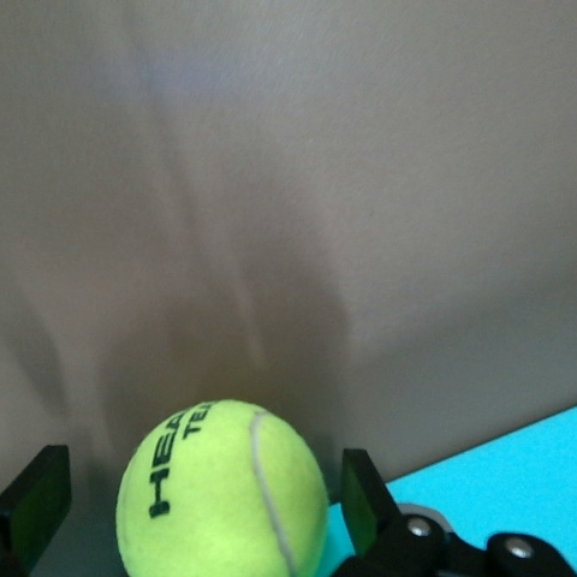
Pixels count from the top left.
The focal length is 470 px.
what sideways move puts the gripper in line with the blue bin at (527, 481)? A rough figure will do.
Right by 11 cm.
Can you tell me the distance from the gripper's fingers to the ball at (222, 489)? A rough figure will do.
4 cm.
